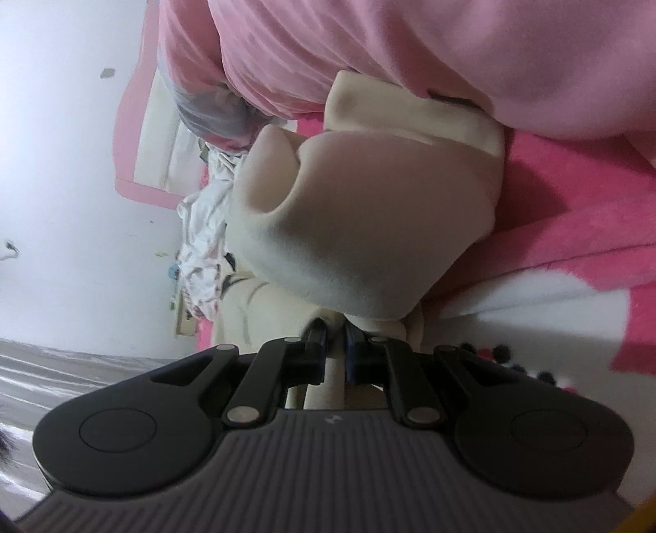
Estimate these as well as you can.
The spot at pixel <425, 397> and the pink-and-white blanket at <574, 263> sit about 0.080 meters from each other.
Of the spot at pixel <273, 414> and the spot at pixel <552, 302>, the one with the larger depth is the spot at pixel <552, 302>.
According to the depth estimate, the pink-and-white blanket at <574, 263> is 0.089 meters from the camera.
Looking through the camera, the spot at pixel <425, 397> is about 0.067 meters away.
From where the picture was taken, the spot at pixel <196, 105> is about 0.380 meters away.
